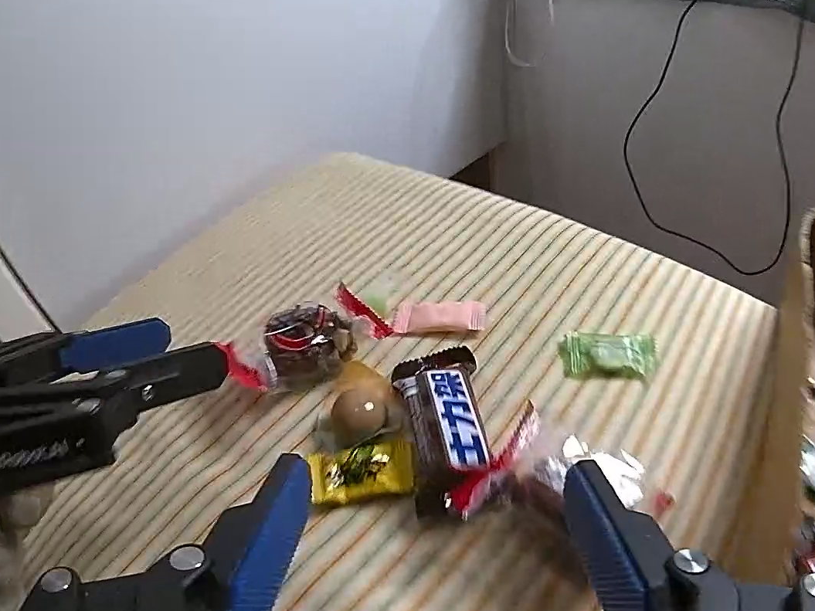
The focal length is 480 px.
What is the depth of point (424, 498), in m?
0.180
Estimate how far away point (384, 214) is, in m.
0.330
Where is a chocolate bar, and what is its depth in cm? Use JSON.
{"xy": [436, 387], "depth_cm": 20.6}
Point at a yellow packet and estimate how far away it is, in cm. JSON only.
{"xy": [376, 467], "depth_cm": 19.5}
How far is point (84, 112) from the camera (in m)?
0.240
